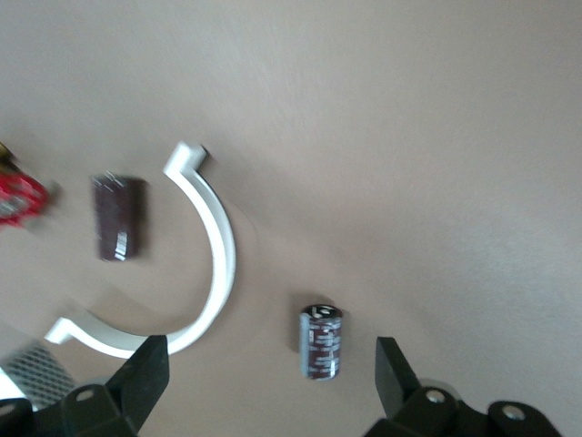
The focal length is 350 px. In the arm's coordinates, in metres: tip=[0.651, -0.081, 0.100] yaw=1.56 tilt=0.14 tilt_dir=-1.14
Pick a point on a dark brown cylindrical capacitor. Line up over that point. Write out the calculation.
Dark brown cylindrical capacitor: pixel (320, 320)
Where the gripper would land: (297, 283)
Offset right in the image ≈ 0.018 m
Offset up in the image ≈ -0.020 m
Image right, in the arm's axes = (cos(yaw), sin(yaw)) = (cos(1.56), sin(1.56)) = (0.011, 1.000)
Image up, in the arm's axes = (-sin(yaw), cos(yaw)) = (-1.000, 0.011)
Move = offset right × image right + offset up × image up = 0.018 × (0.011, 1.000) + (-0.020) × (-1.000, 0.011) = (0.020, 0.018) m
Target = tip + move = (0.651, -0.081) + (0.020, 0.018) = (0.671, -0.063) m
Length of the move = √(0.020² + 0.018²) = 0.027 m
Lined up already (within 0.02 m)? 0.027 ≥ 0.02, so no
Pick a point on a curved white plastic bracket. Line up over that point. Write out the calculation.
Curved white plastic bracket: pixel (92, 331)
Where the gripper would land: (297, 283)
Offset right in the image ≈ -0.167 m
Offset up in the image ≈ -0.040 m
Image right, in the arm's axes = (cos(yaw), sin(yaw)) = (cos(1.56), sin(1.56)) = (0.011, 1.000)
Image up, in the arm's axes = (-sin(yaw), cos(yaw)) = (-1.000, 0.011)
Move = offset right × image right + offset up × image up = -0.167 × (0.011, 1.000) + (-0.040) × (-1.000, 0.011) = (0.038, -0.167) m
Target = tip + move = (0.651, -0.081) + (0.038, -0.167) = (0.689, -0.248) m
Length of the move = √(0.038² + (-0.167)²) = 0.171 m
Lined up already (within 0.02 m)? 0.171 ≥ 0.02, so no
